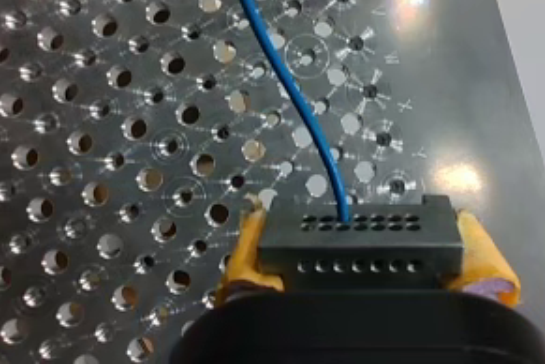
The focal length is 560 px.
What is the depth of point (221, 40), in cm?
21.8
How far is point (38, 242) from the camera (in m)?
0.207
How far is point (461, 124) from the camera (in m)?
0.229
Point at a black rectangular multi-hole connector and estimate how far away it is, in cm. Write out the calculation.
Position in the image: (396, 248)
Opposite edges: (259, 244), (459, 241)
Span in pixels = √((459 - 259)² + (244 - 241)²) = 200 px
Physical span ≈ 3.7 cm
Depth = focal length × physical span / span in pixels = 560 × 3.7 / 200 = 10.4 cm
